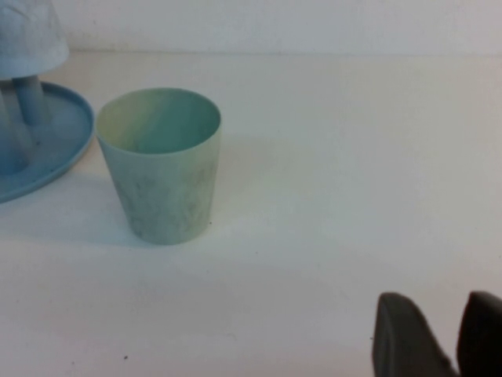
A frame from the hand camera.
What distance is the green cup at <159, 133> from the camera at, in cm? 33.6 centimetres
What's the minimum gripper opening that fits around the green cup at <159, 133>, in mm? 68 millimetres
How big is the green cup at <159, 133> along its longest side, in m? 0.106 metres
